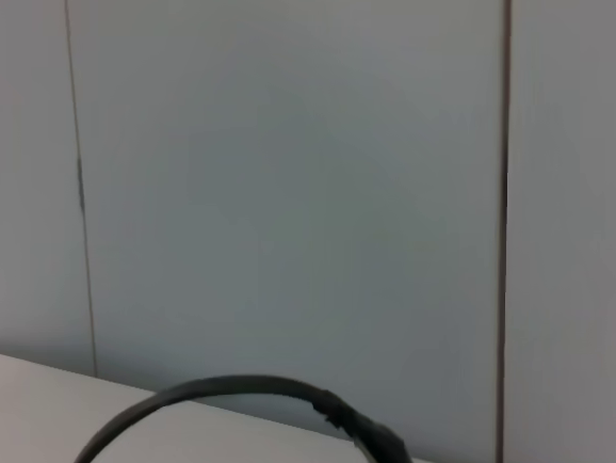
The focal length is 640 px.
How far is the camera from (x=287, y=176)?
1.643 ft

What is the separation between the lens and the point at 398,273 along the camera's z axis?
47.0 centimetres

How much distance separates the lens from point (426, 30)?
1.406 ft

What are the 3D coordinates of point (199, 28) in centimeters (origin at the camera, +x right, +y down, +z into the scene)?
(-8.6, -16.1, 51.3)

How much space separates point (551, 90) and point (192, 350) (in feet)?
1.206

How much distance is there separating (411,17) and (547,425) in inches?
11.25

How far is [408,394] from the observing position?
1.587 ft

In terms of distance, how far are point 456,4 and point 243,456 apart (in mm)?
337

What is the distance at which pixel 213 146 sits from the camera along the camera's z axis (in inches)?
20.84

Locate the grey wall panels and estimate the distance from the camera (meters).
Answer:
(282, 181), 0.503 meters

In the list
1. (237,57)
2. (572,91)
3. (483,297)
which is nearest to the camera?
(572,91)

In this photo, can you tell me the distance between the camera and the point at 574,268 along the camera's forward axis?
404mm

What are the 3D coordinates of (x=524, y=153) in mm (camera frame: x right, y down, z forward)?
(137, -49, 409)

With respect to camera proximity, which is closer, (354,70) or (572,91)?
(572,91)

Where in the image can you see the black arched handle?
[241, 387]

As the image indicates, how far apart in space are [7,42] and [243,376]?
382 mm

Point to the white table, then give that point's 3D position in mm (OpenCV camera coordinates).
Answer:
[15,417], at (-233, 148, 522)

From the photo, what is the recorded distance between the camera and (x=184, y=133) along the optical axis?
0.541 metres

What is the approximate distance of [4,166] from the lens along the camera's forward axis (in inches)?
25.37

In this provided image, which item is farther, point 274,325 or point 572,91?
point 274,325
